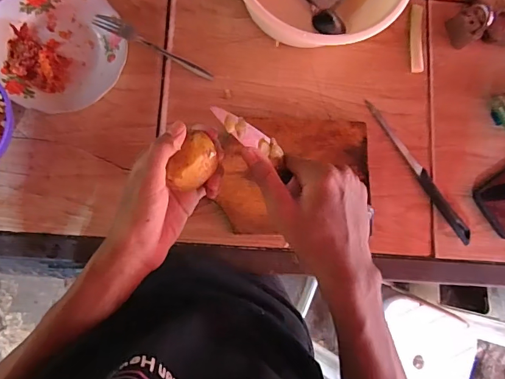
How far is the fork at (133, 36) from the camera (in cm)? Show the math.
Edge pixels: (92, 19), (212, 76)
Actual size across the line of sight: about 18.9 cm
Size in the image = sqrt((212 - 92)^2 + (76 - 19)^2) = 133 px
Focal length: about 400 px
Distance from the camera = focal length * actual size / size in the image = 400 * 18.9 / 133 = 56.8 cm
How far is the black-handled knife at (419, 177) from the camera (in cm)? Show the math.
Edge pixels: (365, 100), (469, 243)
Actual size across the line of sight: about 25.3 cm
Size in the image = sqrt((469 - 365)^2 + (243 - 100)^2) = 177 px
Distance from the camera = focal length * actual size / size in the image = 400 * 25.3 / 177 = 57.2 cm
